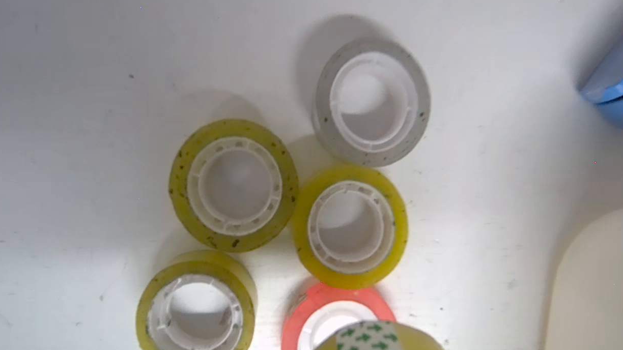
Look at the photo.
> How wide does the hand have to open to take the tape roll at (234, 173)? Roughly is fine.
around 2 in
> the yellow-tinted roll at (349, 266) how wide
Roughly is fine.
around 2 in
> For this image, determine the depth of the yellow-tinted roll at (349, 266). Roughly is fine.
around 6 in
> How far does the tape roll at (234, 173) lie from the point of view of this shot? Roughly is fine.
around 6 in
